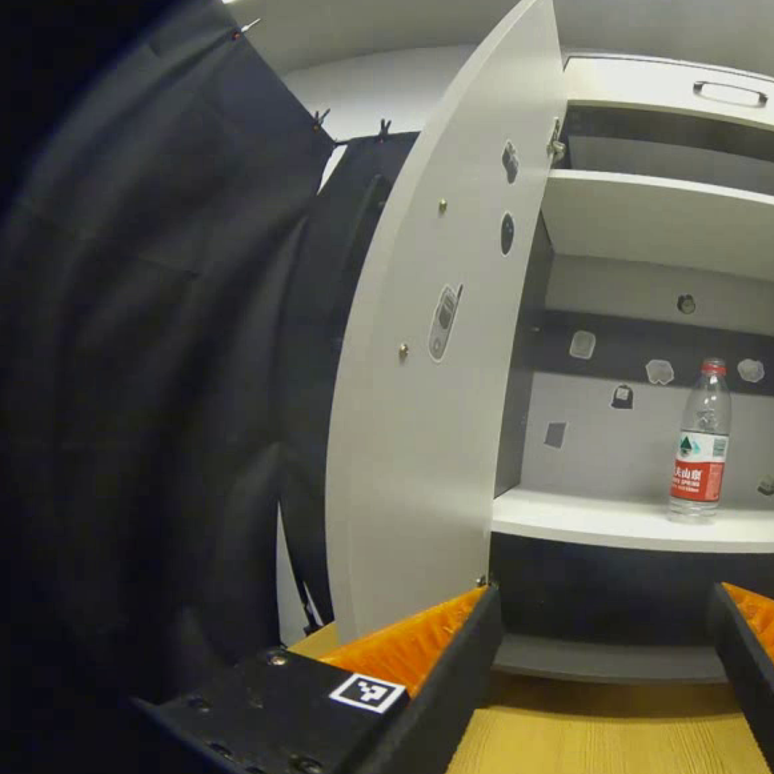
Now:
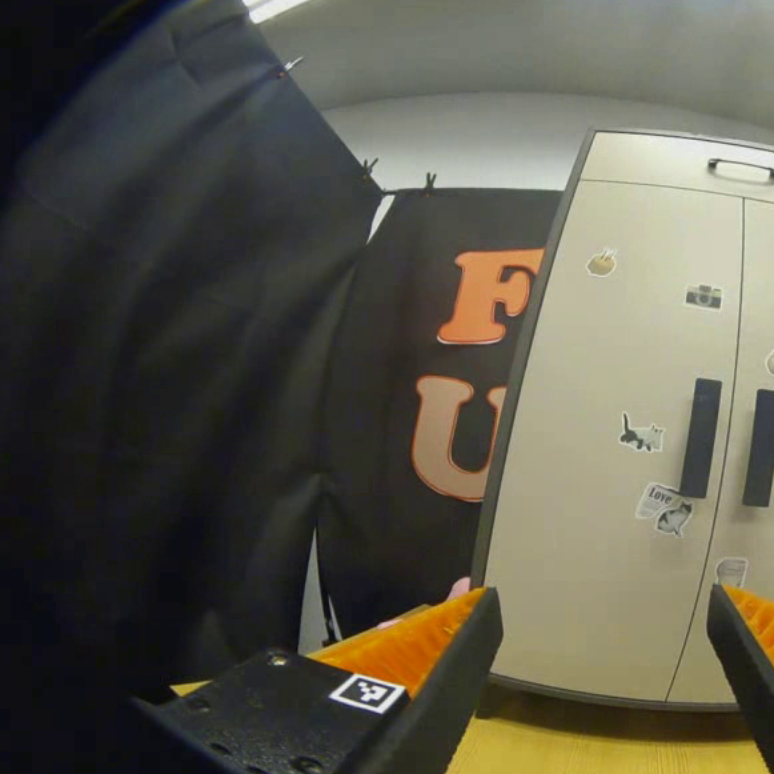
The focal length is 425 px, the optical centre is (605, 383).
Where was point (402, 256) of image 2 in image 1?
[355, 206]
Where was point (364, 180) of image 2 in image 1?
[315, 131]
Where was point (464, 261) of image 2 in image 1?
hidden
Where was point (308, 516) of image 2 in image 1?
[270, 489]
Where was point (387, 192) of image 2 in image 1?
[339, 142]
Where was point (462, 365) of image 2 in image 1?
hidden
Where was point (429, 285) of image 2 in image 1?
hidden
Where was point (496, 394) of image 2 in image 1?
hidden
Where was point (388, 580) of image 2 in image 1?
hidden
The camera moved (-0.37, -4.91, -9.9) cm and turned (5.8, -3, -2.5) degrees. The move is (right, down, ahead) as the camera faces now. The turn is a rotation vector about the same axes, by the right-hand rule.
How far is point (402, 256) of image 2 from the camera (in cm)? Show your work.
In image 1: (355, 206)
Lens distortion: too large to triangulate
Estimated depth ≈ 106.0 cm
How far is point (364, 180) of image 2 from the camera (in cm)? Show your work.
In image 1: (315, 131)
Lens distortion: too large to triangulate
Estimated depth ≈ 97.3 cm
